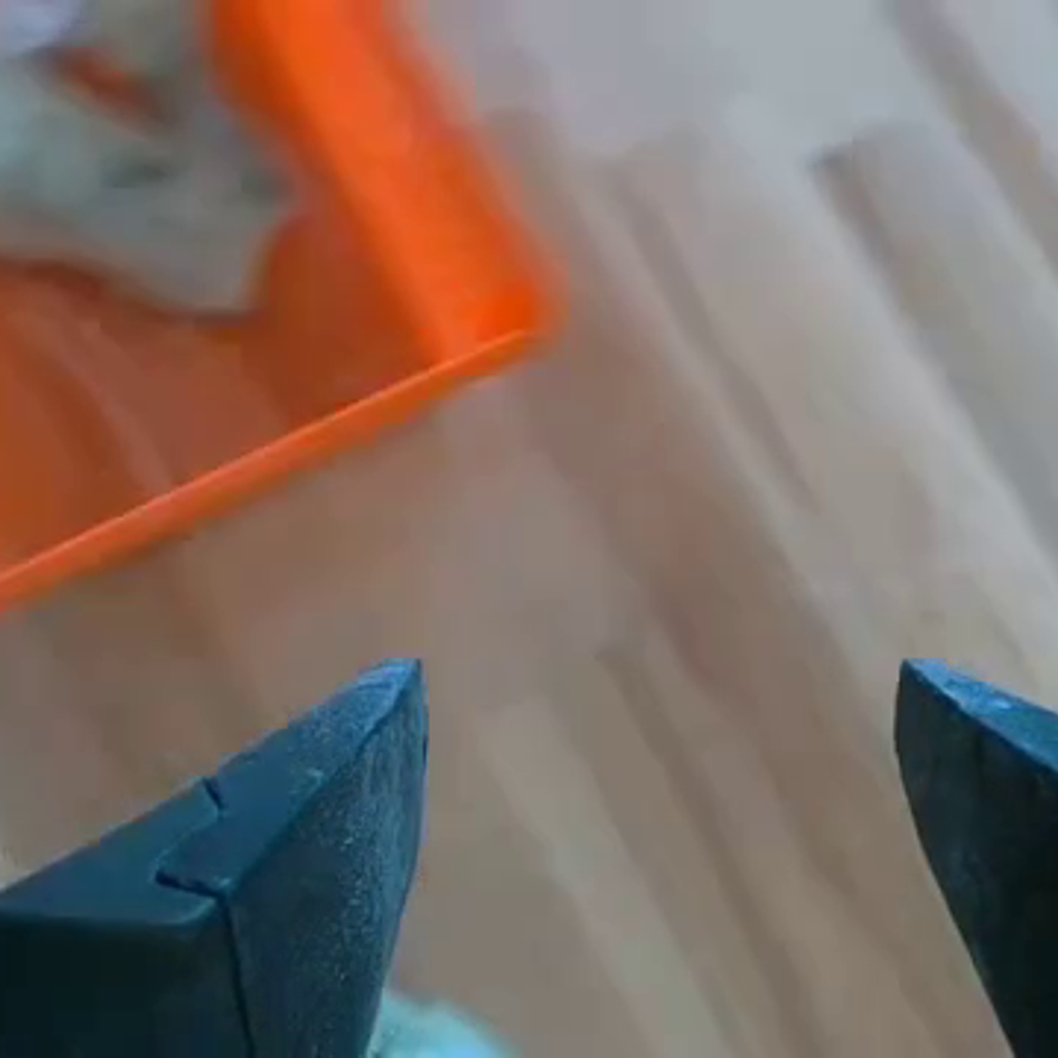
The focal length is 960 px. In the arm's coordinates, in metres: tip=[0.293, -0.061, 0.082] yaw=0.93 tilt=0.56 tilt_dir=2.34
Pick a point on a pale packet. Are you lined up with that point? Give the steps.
Pale packet: pixel (98, 148)
Where the gripper would land: (588, 707)
Error right in the image ≈ -0.102 m
Error up in the image ≈ 0.108 m
Image right, in the arm's axes = (cos(yaw), sin(yaw)) = (cos(0.93), sin(0.93)) = (0.598, 0.802)
Image up, in the arm's axes = (-sin(yaw), cos(yaw)) = (-0.802, 0.598)
Move = error right × image right + error up × image up = -0.102 × (0.598, 0.802) + 0.108 × (-0.802, 0.598) = (-0.148, -0.017) m
New position = tip + move = (0.293, -0.061) + (-0.148, -0.017) = (0.145, -0.078) m
Length of the move = √((-0.148)² + (-0.017)²) = 0.149 m
Lined up (within 0.02 m)? 0.149 ≥ 0.02, so no
